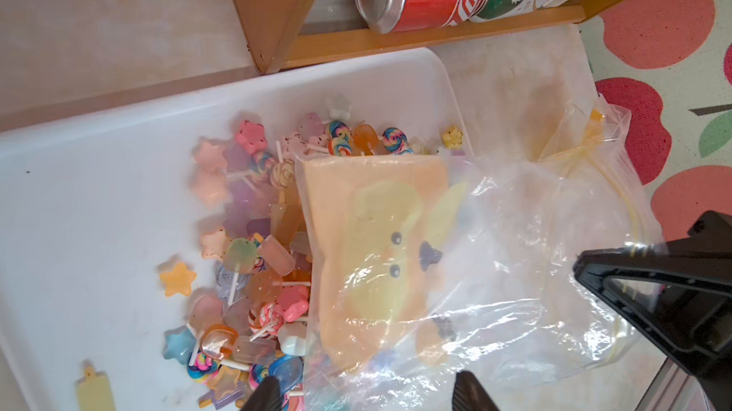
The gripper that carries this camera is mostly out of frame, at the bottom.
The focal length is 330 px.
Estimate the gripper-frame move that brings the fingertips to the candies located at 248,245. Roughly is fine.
0.08 m left; 0.04 m down; 0.13 m forward

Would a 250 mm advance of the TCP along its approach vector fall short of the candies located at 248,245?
No

